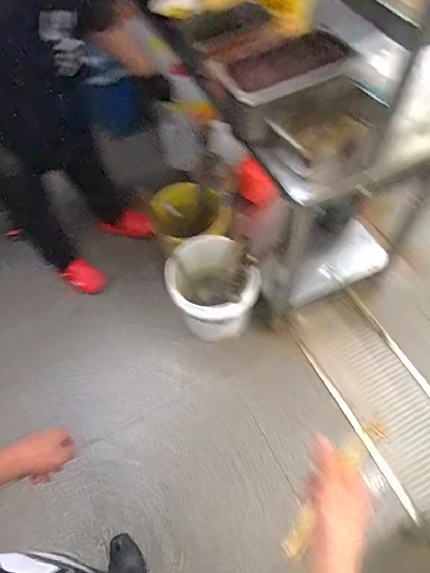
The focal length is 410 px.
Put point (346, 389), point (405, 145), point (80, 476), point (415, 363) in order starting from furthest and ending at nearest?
point (415, 363) > point (346, 389) > point (80, 476) > point (405, 145)

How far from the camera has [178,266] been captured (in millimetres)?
1382

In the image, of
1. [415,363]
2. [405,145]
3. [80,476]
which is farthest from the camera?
[415,363]

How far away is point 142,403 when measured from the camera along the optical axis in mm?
1438

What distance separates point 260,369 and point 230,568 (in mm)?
611

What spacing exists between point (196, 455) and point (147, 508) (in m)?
0.219

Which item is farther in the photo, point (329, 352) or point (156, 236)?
point (156, 236)

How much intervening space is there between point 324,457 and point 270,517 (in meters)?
0.262

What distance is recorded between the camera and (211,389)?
4.828ft

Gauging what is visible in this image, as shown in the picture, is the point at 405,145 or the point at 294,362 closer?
the point at 405,145

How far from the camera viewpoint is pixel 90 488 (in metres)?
1.312

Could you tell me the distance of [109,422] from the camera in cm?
140.1

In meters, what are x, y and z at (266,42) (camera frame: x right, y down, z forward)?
(0.129, -0.613, 1.030)

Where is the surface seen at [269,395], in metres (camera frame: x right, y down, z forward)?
(0.193, 0.388, 1.465)

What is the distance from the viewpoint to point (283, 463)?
4.544ft

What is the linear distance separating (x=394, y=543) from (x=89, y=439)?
0.998m

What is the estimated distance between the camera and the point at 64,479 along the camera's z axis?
1.304 meters

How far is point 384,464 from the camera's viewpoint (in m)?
1.322

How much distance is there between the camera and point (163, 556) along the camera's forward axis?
1.226 m

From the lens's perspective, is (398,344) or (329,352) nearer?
(329,352)

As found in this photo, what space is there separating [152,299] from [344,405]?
0.884 metres

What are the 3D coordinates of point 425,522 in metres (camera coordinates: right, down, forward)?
(0.619, 0.694, 1.207)

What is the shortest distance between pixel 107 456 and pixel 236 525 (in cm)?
47.0
